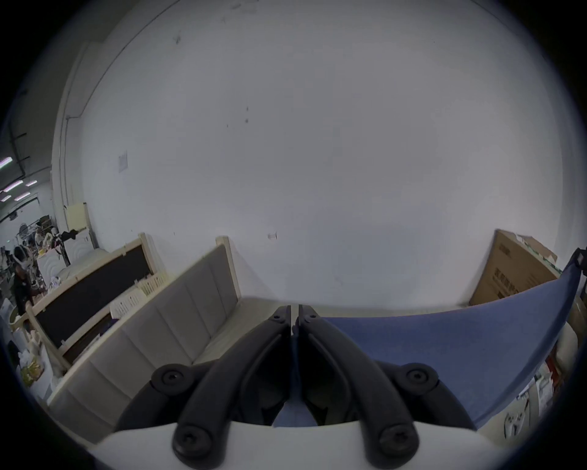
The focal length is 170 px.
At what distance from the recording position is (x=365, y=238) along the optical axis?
0.737 meters

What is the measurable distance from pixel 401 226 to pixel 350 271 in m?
0.324

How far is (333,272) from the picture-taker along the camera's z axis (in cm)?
83.4

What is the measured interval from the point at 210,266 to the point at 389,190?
0.856m

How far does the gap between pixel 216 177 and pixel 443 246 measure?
46.68 inches

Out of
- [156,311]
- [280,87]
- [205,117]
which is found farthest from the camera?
[205,117]

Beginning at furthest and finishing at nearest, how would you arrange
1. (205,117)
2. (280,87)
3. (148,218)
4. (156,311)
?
(148,218)
(205,117)
(280,87)
(156,311)

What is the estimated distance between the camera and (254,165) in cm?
73.0

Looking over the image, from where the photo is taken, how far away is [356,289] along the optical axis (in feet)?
2.743

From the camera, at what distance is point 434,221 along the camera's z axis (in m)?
0.626

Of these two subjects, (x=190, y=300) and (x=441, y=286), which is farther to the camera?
(x=441, y=286)

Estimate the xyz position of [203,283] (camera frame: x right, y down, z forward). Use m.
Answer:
(-0.399, 0.212, 0.687)

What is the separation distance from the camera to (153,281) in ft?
3.719

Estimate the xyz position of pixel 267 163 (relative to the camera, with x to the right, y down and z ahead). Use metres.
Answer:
(-0.116, -0.315, 0.715)

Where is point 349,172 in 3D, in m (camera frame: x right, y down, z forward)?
(0.228, -0.256, 0.653)

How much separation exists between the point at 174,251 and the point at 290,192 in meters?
0.958

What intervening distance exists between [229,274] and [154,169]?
86.8cm

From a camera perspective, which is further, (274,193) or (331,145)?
(274,193)

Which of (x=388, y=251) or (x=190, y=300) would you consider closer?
(x=190, y=300)

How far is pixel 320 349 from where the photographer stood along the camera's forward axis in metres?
0.067

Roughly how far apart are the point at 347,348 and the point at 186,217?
110.4 cm

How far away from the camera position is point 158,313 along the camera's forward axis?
44.1 centimetres

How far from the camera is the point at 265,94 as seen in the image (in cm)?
59.1
